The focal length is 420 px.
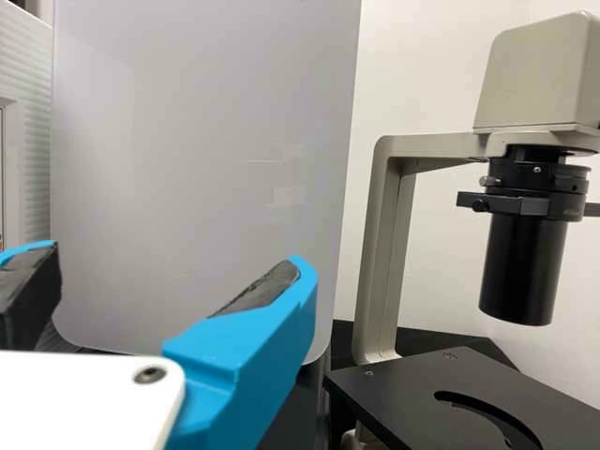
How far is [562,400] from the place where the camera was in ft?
1.10

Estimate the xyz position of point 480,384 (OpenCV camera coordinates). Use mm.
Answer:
(150, 133, 353)

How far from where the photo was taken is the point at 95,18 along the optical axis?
1.210ft

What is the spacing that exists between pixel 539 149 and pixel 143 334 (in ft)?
1.20

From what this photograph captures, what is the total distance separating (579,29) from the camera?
0.23 metres

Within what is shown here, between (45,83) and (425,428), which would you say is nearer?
(425,428)

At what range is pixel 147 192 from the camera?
0.39 m

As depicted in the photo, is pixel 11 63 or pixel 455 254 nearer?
pixel 11 63

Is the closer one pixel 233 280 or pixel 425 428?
pixel 425 428

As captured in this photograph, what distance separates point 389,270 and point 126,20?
32.8 cm

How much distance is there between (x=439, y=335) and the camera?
1.00 meters

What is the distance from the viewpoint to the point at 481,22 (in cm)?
88.2

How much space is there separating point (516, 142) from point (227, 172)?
0.23 metres

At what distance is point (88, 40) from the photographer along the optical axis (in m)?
0.37

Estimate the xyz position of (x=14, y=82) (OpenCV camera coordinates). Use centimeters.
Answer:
(-25.6, -12.8, 38.1)

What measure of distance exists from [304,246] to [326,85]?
0.460 feet

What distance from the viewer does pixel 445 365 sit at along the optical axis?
0.39 m

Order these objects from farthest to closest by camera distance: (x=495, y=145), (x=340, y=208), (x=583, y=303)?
(x=583, y=303), (x=340, y=208), (x=495, y=145)

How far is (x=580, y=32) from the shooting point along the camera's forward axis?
22.5 centimetres

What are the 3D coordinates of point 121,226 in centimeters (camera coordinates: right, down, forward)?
(-16.7, 0.2, 39.6)

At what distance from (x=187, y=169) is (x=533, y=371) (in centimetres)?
90.4

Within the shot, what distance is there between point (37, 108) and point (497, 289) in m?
0.44

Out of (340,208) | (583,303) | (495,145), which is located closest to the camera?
(495,145)
